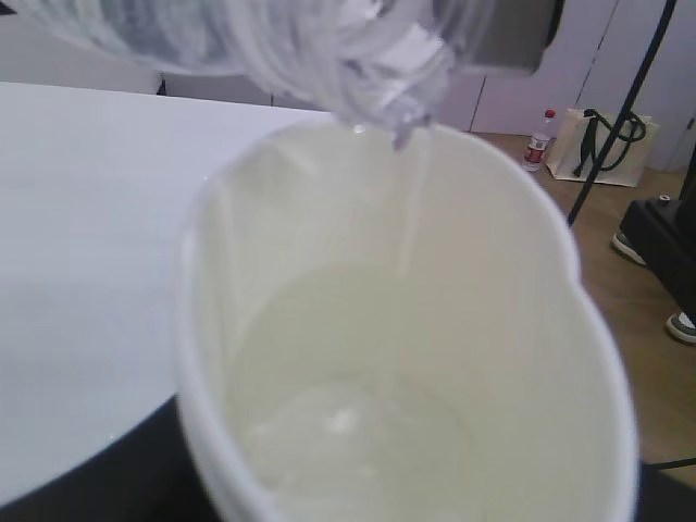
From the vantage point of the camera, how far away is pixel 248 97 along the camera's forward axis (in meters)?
1.941

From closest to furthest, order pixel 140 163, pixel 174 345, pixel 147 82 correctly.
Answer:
pixel 174 345
pixel 140 163
pixel 147 82

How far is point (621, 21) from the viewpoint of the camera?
1998 mm

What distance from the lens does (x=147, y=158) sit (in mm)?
368

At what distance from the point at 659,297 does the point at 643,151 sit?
738mm

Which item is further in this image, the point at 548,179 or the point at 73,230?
the point at 548,179

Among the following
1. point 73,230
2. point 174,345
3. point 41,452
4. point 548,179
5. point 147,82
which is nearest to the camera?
point 41,452

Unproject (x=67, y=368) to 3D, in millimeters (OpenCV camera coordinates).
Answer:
(-119, 53, 229)

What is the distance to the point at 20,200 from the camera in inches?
12.34

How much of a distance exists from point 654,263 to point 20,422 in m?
0.354

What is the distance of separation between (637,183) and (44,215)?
228.8 centimetres

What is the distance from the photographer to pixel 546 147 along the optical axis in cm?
209.6

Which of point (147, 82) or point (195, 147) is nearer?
point (195, 147)

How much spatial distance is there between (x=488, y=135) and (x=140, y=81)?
1.358m

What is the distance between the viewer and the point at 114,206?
32.2 centimetres

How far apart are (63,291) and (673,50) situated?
2.378 meters

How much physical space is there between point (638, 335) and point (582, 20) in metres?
1.212

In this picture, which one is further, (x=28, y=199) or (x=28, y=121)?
(x=28, y=121)

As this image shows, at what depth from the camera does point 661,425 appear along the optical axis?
1201mm

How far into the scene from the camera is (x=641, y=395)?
1262 mm

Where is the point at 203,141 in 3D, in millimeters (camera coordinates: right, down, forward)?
(-107, -75, 396)

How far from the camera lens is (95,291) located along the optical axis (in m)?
0.265

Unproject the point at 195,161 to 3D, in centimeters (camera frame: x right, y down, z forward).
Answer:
(-10.6, -5.7, 37.3)
